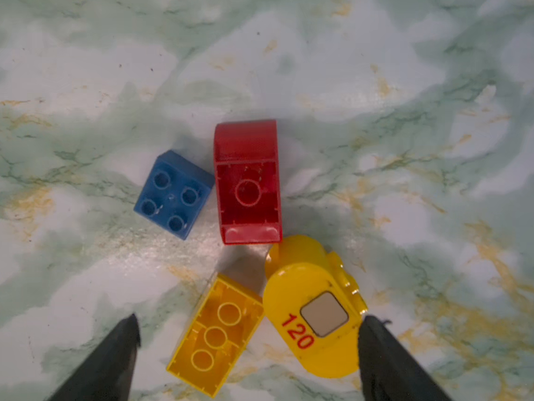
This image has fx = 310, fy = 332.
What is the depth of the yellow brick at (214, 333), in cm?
16.5
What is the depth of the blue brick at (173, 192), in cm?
15.3
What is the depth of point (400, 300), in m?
0.182
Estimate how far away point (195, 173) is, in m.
0.167
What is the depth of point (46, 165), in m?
0.187
